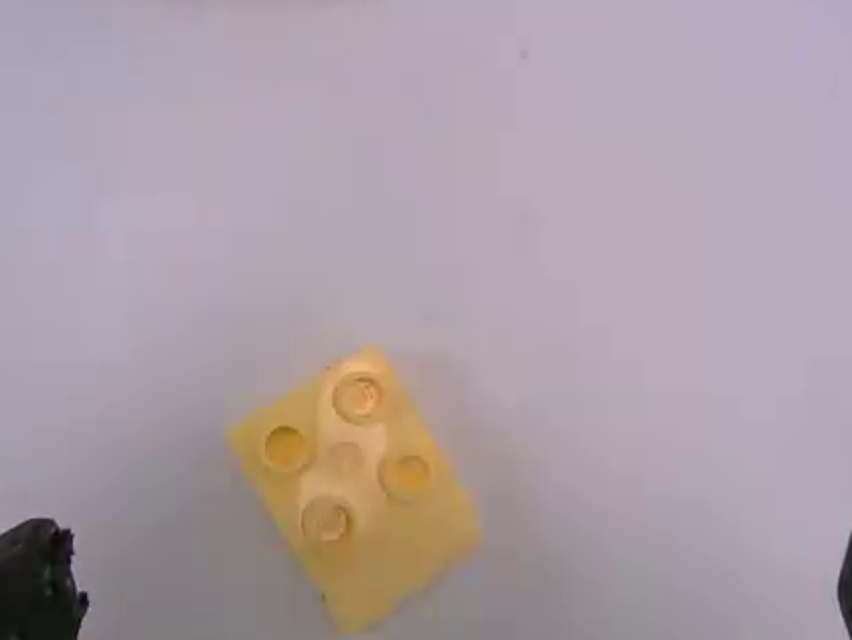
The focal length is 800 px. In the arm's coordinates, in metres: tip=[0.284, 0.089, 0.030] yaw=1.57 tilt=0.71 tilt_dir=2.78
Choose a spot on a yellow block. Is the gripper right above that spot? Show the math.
Yellow block: at (355, 485)
Spot straight below the gripper: (380, 521)
Gap right in the image ~ -0.005 m
Gap up in the image ~ 0.007 m
Image right, in the arm's axes = (cos(yaw), sin(yaw)) = (cos(1.57), sin(1.57)) = (0.001, 1.000)
Image up, in the arm's axes = (-sin(yaw), cos(yaw)) = (-1.000, 0.001)
Move = gap right * image right + gap up * image up = -0.005 * (0.001, 1.000) + 0.007 * (-1.000, 0.001) = (-0.007, -0.005) m
Goal = tip + move = (0.284, 0.089) + (-0.007, -0.005) = (0.277, 0.084) m
Length of the move = sqrt((-0.007)**2 + (-0.005)**2) = 0.009 m
Lined up (within 0.02 m)? 0.009 < 0.02, so yes
